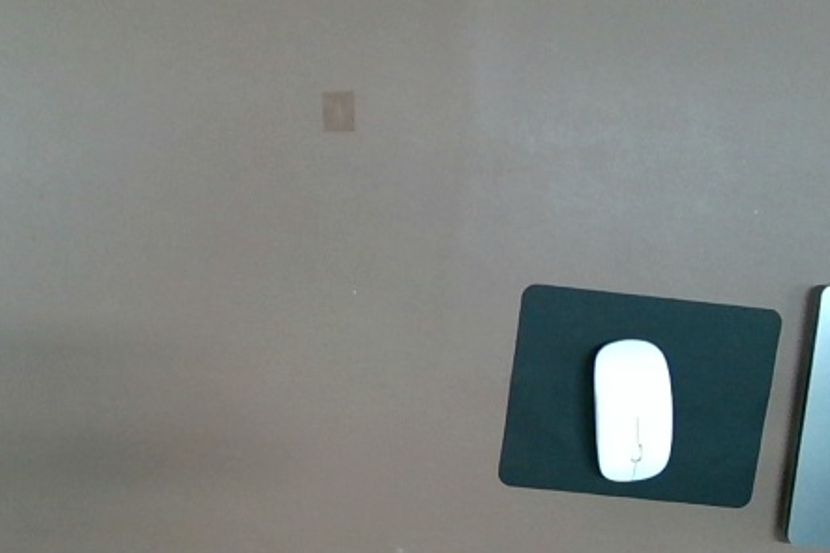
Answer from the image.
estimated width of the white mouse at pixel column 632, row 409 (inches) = 2
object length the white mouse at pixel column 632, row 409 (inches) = 4
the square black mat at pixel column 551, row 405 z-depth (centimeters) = 57
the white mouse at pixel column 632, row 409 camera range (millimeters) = 549
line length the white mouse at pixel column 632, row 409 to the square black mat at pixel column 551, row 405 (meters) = 0.06
